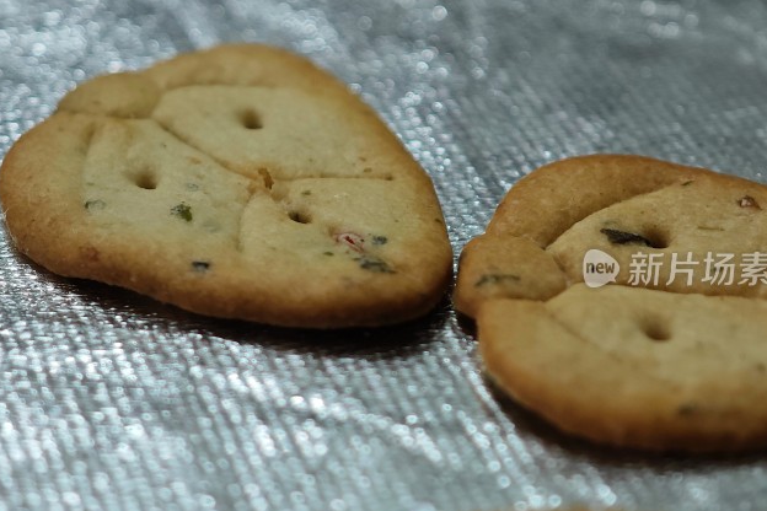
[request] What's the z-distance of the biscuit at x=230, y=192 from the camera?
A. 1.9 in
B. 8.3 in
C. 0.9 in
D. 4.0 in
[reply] B
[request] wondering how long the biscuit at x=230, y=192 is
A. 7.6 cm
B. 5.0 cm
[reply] B
